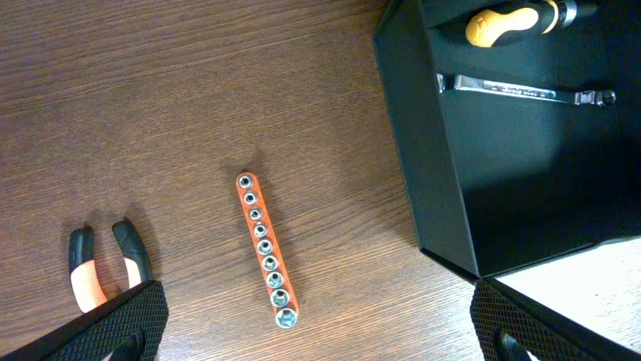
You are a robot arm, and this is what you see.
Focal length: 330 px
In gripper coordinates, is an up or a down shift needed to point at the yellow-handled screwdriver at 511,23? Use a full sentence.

In the gripper's own frame, pointing straight at the yellow-handled screwdriver at 511,23 requires the gripper to move up.

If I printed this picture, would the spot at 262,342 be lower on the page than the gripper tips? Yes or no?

Yes.

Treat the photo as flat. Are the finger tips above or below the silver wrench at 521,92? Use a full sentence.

In the photo, the finger tips are below the silver wrench at 521,92.

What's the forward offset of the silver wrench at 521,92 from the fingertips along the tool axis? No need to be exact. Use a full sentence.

The approach depth from the fingertips to the silver wrench at 521,92 is about 20 centimeters.

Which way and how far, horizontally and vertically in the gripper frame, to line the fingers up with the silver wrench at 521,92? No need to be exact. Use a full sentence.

The alignment correction needed for the silver wrench at 521,92 in the gripper frame is 17 centimeters to the right and 2 centimeters up.

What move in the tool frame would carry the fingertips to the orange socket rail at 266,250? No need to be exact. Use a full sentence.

The TCP reaches the orange socket rail at 266,250 after a tool-frame translation of 4 centimeters to the left, 8 centimeters down and 12 centimeters forward.

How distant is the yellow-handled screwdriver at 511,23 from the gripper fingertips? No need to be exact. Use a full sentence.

The separation between the fingertips and the yellow-handled screwdriver at 511,23 measures 25 centimeters.

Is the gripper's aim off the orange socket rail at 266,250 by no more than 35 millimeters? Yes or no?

no

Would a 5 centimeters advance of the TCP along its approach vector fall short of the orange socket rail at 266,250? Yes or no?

yes

